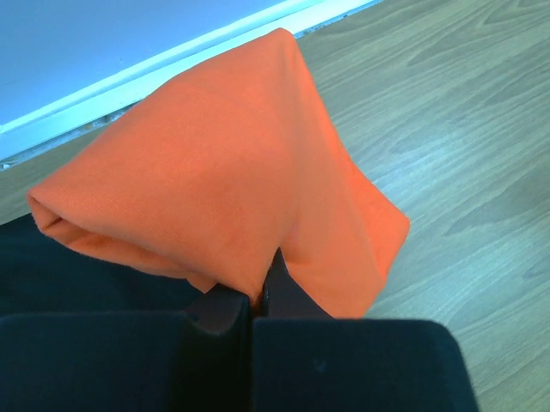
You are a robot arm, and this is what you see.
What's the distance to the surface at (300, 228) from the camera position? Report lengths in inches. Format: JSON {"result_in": 5.7}
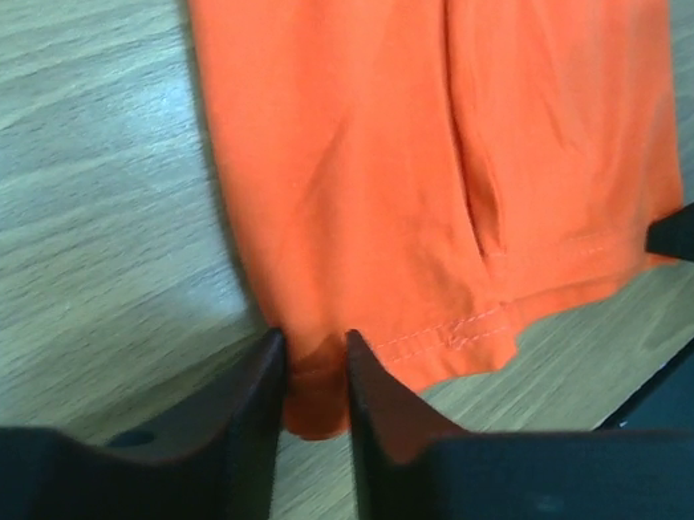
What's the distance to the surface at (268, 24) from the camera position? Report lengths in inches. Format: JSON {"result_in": 5.6}
